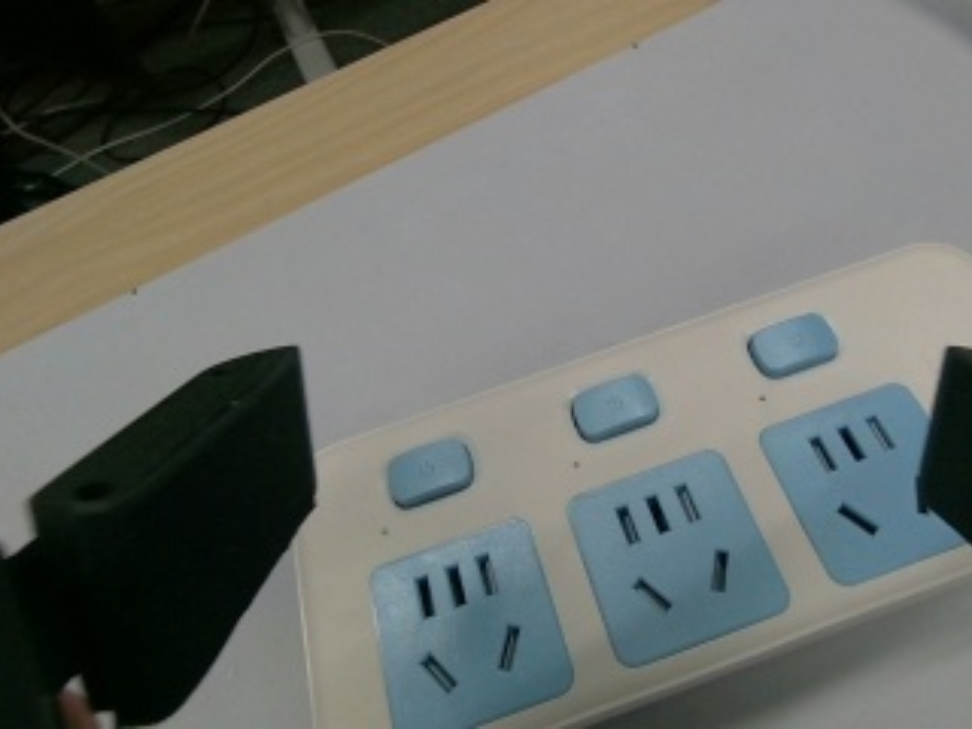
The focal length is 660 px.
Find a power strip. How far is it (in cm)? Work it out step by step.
Pixel: (642, 517)
Opposite edges: (622, 348), (732, 667)
Size in the image = √((732 - 622)² + (667 - 348)²) = 337 px
Physical size ≈ 6.8 cm
Distance from the camera = focal length × physical size / size in the image = 660 × 6.8 / 337 = 13.3 cm
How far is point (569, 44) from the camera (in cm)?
28.6
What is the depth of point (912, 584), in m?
0.119
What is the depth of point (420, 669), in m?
0.122
